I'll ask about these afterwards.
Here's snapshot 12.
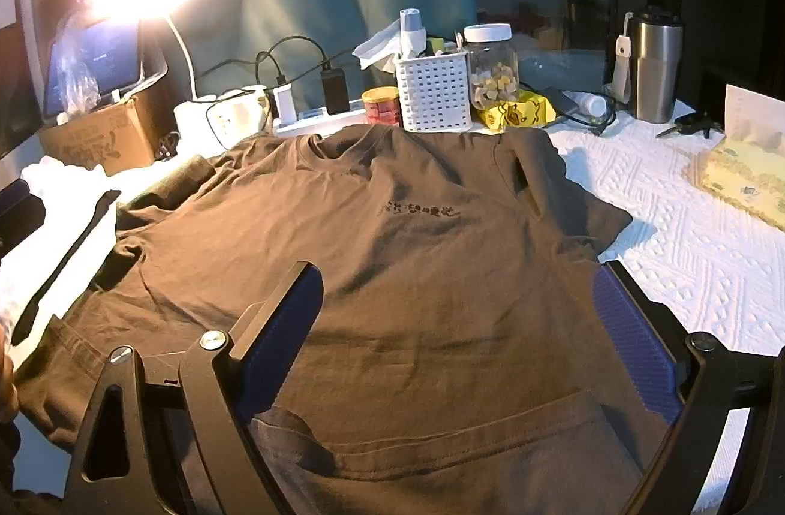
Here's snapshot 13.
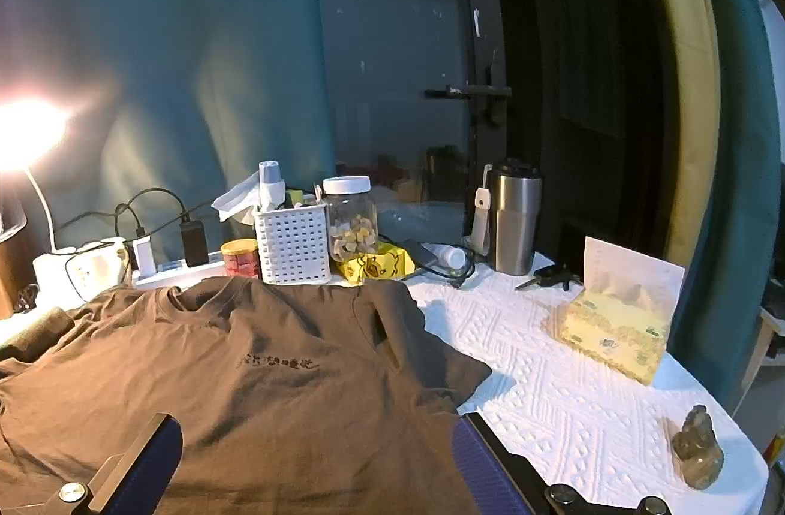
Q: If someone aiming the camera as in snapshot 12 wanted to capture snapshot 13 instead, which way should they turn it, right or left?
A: Right
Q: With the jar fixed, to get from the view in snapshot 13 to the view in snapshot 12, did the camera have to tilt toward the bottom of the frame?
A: Yes
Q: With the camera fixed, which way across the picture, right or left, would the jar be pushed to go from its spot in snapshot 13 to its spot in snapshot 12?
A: Right
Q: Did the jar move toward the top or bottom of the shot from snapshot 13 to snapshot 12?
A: Top
